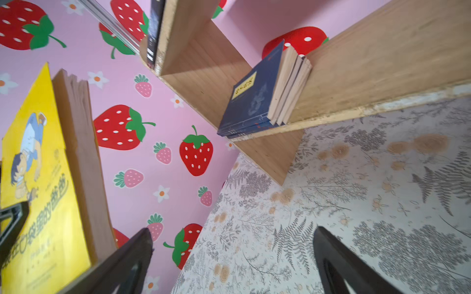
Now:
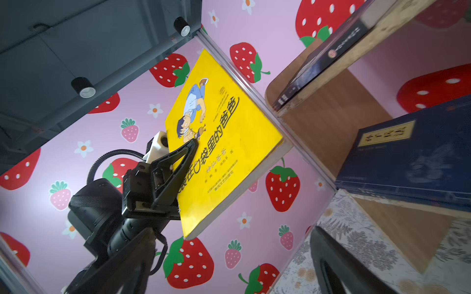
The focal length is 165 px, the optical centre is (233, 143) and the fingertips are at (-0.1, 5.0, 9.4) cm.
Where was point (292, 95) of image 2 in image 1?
[154, 48]
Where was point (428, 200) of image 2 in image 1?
[255, 125]
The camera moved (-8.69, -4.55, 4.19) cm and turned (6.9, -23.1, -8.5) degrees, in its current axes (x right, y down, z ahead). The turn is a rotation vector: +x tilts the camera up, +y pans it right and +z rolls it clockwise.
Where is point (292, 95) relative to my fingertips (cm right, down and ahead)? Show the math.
In image 1: (154, 48)
Lens distortion: small
With the camera's turn undone = (154, 48) rotated by (-6.9, 23.1, 8.5) degrees = (239, 75)
Shift in x = 239 − 292 = -53 px
Pixels from centre = 239 − 233 = 6 px
Depth = (focal length × move right − pixels from centre × move ahead) / shift = (165 × (-8.69) − 6 × 4.19) / (-53) = (-1433.85 − 25.14) / (-53) = -1458.99 / (-53) = 27.5 cm
Right of the camera ≈ 9.9 cm
Down from the camera ≈ -7.6 cm
From the fingertips = (right, down, depth) − fingertips = (9.9, -7.6, 27.5) − (-0.1, 5.0, 9.4) = (10.0, -12.6, 18.1) cm
If I closed now, would that point be between the fingertips? no
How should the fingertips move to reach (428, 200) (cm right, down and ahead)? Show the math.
In image 1: (255, 125)
Lens distortion: small
With the camera's turn undone = (255, 125) rotated by (-6.9, 23.1, 8.5) degrees = (332, 153)
Shift in x = 332 − 428 = -96 px
Pixels from centre = 332 − 233 = 99 px
Depth = (focal length × move right − pixels from centre × move ahead) / shift = (165 × (-8.69) − 99 × 4.19) / (-96) = (-1433.85 − 414.81) / (-96) = -1848.66 / (-96) = 19.3 cm
Right of the camera ≈ 22.9 cm
Down from the camera ≈ 6.2 cm
From the fingertips = (right, down, depth) − fingertips = (22.9, 6.2, 19.3) − (-0.1, 5.0, 9.4) = (23.0, 1.2, 9.9) cm
If I closed now, would that point be between the fingertips? no
